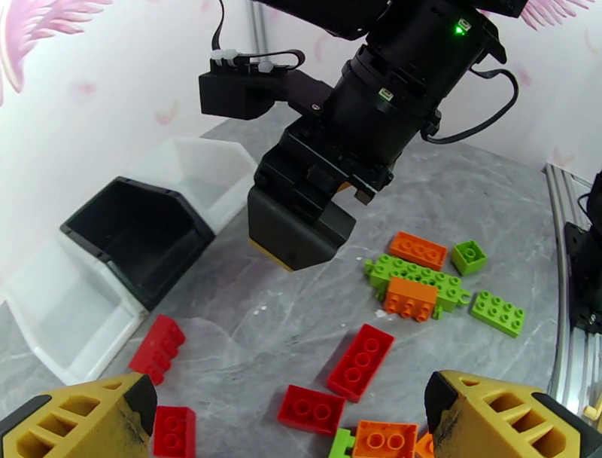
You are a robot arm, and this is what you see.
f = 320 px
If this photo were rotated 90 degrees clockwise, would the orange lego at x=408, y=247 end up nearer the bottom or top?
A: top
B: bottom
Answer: B
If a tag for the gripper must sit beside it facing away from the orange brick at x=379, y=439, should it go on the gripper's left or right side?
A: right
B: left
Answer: B
